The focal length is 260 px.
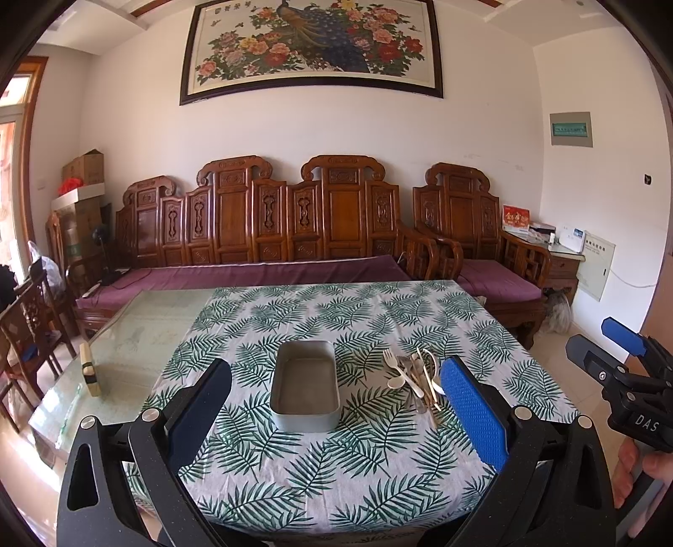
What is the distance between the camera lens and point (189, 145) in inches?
53.60

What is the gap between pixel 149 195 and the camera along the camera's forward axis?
1.417 metres

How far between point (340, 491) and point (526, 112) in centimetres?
256.6

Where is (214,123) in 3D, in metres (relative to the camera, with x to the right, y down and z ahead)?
(-0.807, -1.078, 1.324)

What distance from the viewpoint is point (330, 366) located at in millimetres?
564

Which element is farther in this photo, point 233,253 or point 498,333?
point 233,253

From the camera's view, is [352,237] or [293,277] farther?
[352,237]

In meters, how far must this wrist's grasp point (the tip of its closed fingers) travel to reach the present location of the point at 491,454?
0.089

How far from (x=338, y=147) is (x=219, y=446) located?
1.618 m

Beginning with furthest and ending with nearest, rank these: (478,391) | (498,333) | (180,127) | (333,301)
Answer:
(180,127), (333,301), (498,333), (478,391)

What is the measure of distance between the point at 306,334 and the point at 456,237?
4.475ft

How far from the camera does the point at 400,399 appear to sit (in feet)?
1.559

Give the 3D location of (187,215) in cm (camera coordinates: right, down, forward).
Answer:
(-99.3, -47.4, 148.2)

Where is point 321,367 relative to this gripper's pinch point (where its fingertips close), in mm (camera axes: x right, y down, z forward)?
(-33, 147, 431)

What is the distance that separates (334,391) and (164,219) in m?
1.682

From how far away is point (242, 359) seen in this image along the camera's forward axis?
580 millimetres

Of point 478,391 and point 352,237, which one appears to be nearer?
point 478,391

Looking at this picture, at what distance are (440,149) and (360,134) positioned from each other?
55.7 centimetres

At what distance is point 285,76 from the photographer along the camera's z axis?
4.022ft

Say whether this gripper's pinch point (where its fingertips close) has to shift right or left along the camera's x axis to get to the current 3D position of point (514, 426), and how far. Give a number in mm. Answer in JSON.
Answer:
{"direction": "right", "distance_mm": 59}

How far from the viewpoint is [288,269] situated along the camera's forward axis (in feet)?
4.645

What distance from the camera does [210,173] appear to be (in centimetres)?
143.0

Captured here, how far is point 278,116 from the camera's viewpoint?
1.356 meters

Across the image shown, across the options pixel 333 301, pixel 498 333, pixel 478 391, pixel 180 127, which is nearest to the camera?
pixel 478 391

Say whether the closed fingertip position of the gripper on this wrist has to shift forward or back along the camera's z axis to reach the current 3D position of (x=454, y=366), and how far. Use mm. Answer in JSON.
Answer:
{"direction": "back", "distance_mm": 28}

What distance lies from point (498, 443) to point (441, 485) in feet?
1.190

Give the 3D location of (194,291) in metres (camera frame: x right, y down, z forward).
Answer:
(-0.561, 0.021, 0.913)
